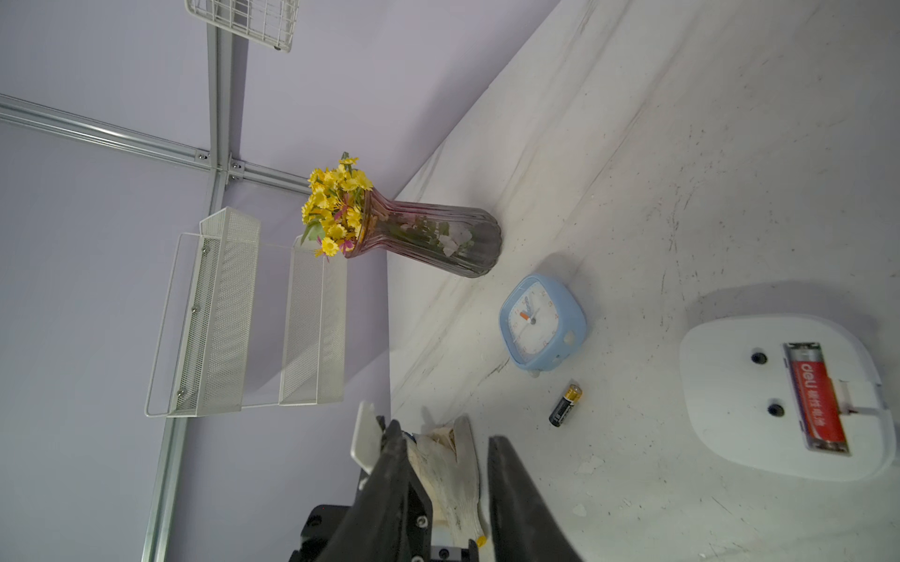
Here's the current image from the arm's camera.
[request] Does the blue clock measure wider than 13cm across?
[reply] No.
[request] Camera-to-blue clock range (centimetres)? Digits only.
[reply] 35.9
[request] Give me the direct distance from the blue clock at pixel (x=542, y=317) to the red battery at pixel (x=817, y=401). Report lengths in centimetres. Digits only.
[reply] 20.7
